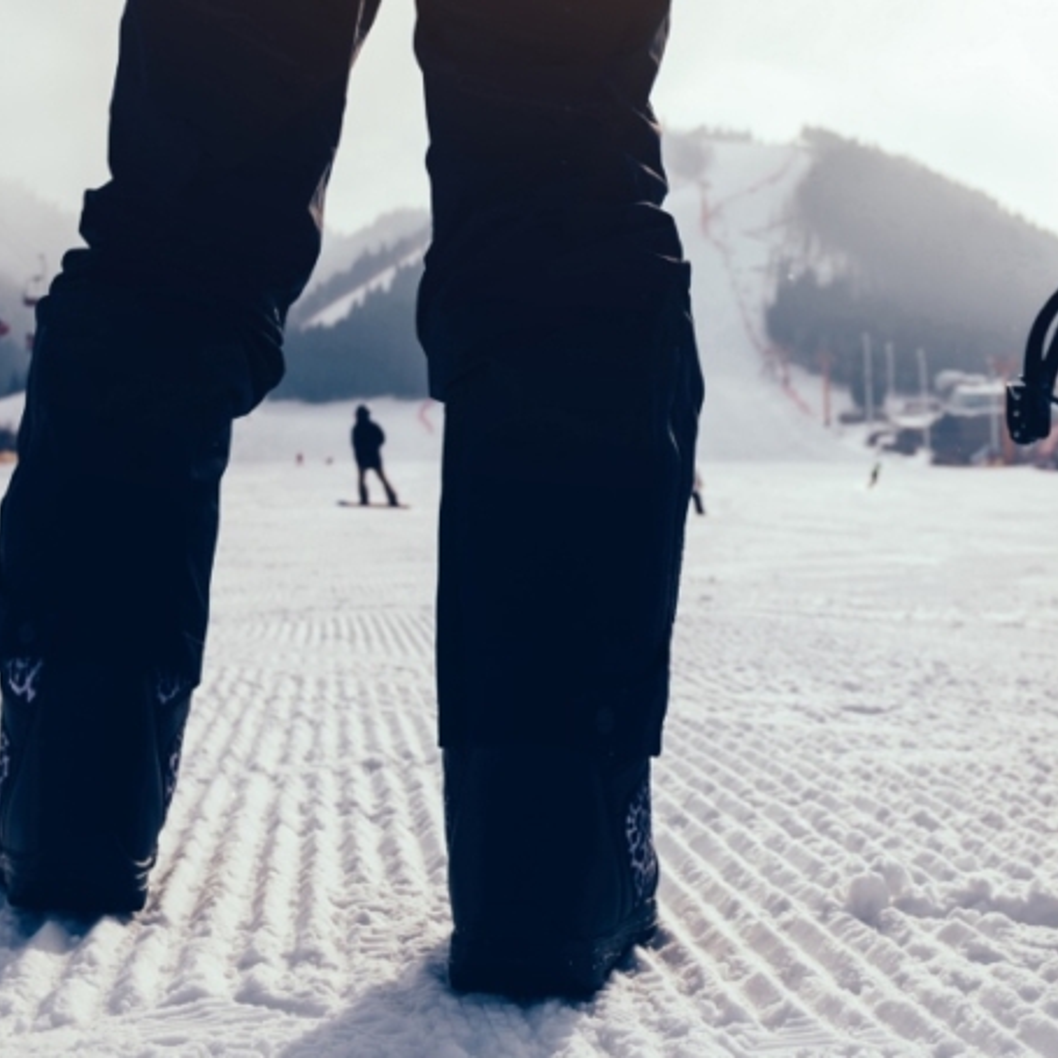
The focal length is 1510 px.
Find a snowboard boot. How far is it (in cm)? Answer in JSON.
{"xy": [82, 784], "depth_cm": 98.4}
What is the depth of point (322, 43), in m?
1.01
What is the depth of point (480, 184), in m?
0.98
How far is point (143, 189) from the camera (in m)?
1.00
